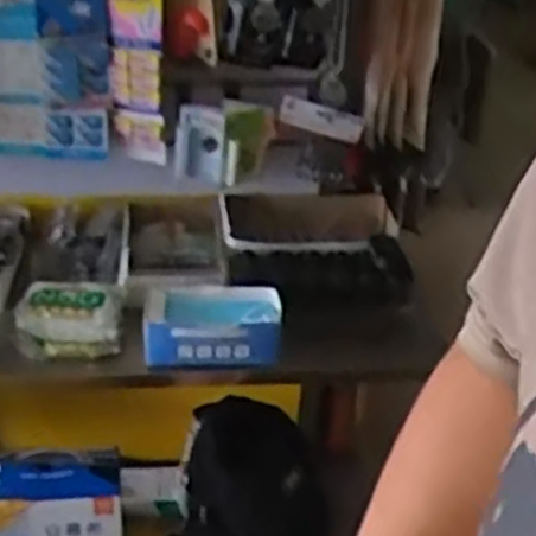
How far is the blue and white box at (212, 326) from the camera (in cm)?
131.4
